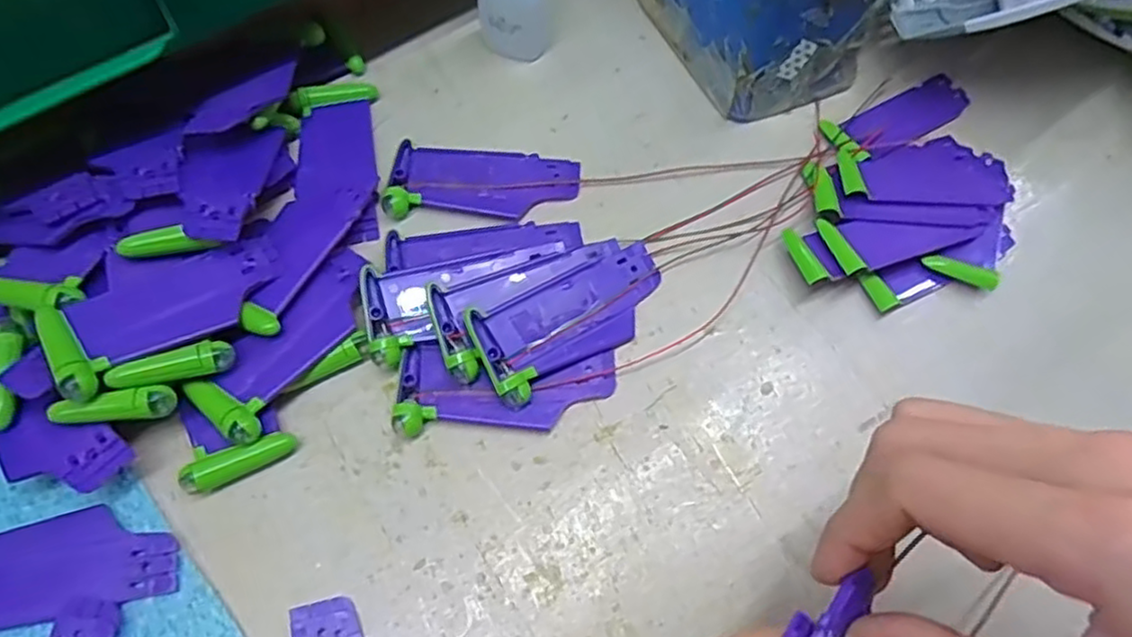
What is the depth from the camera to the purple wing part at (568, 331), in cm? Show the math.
Edges: (482, 363), (661, 279)
Physical size across the view ~ 8.5 cm
Size in pixels = sqrt((661 - 482)**2 + (363 - 279)**2) = 198 px
Focal length ~ 700 px
Depth = focal length * physical size / size in pixels = 700 * 8.5 / 198 = 30.1 cm
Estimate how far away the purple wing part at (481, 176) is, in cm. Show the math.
Edges: (390, 175), (577, 196)
Physical size across the view ~ 9.1 cm
Size in pixels = sqrt((577 - 390)**2 + (196 - 175)**2) = 188 px
Depth = focal length * physical size / size in pixels = 700 * 9.1 / 188 = 33.9 cm
